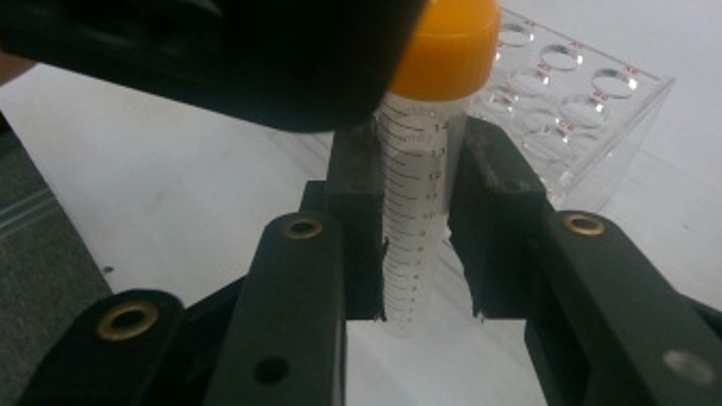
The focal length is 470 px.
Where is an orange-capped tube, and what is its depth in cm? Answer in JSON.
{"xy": [448, 61], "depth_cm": 6.2}
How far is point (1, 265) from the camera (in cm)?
97.3
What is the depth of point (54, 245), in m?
1.003
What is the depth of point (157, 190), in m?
0.238
